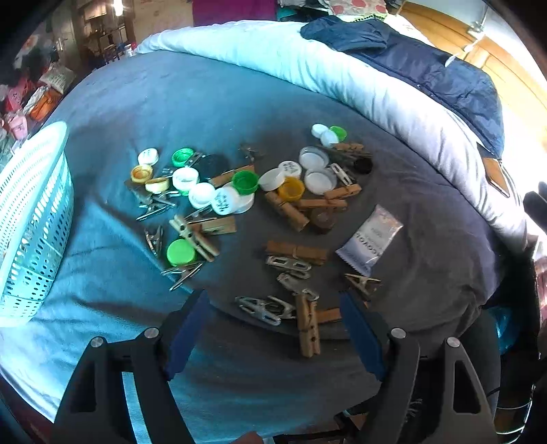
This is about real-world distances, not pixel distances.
1. Work out how far pixel (134, 239) is from pixel (377, 219).
About 28.4 centimetres
2. What's the additional depth of pixel (377, 219) compared with pixel (313, 397)?
About 9.3 centimetres
3. what depth is pixel (134, 239) at
About 18.7 centimetres
4. In this picture, how far from the camera is pixel (284, 266)?
About 20.0 centimetres
5. How far from the camera would you say pixel (291, 315) is?
About 17.9 centimetres
